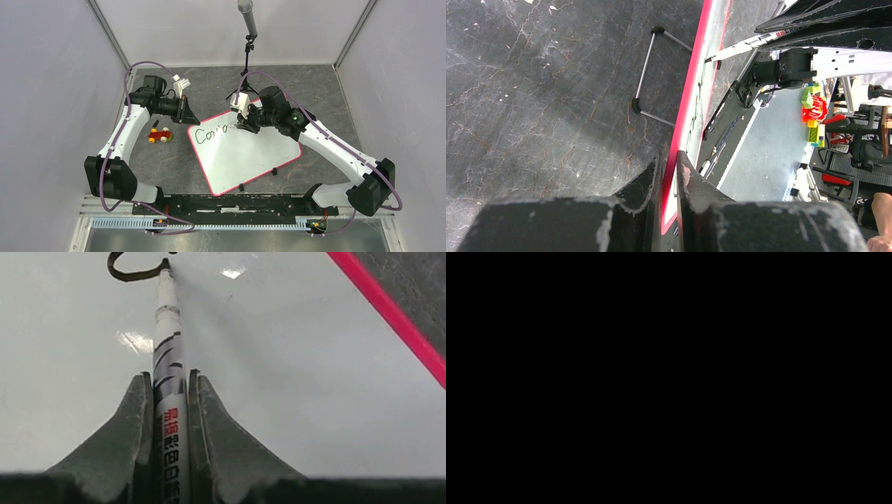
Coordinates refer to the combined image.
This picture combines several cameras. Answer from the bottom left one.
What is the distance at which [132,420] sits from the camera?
102 mm

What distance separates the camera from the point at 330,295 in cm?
17.1

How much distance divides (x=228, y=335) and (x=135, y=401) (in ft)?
0.264

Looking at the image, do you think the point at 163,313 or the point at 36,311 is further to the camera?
the point at 36,311

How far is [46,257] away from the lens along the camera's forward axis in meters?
0.197

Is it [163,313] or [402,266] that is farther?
[402,266]

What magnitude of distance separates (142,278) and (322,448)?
97 millimetres

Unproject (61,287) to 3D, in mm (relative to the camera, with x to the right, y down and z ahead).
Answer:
(-69, -39, 201)

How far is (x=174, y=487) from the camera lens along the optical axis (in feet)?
0.295

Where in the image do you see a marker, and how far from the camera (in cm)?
(167,323), 15.6 cm

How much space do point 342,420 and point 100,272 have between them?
0.365 feet

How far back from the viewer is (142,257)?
0.607ft

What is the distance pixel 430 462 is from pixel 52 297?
16.4cm

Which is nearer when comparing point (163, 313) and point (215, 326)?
point (163, 313)

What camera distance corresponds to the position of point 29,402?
0.235 m

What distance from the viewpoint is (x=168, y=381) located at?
0.131 m

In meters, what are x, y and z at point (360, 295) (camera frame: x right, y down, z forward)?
(0.046, -0.028, 0.168)

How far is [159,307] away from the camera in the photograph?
0.540 ft
